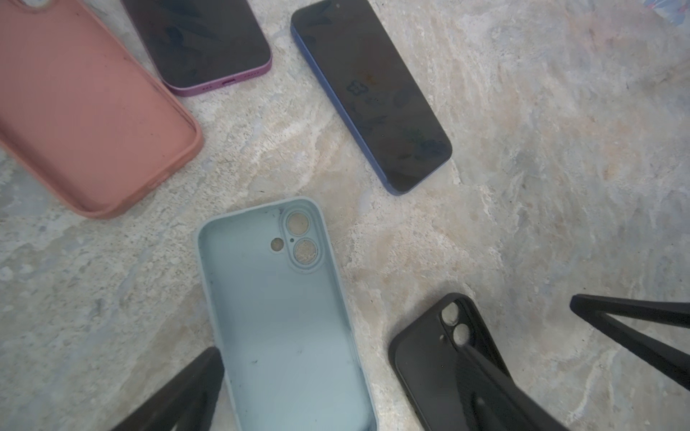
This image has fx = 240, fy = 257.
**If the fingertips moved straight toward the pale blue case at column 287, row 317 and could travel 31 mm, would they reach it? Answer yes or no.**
no

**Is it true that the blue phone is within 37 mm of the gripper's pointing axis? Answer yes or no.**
no

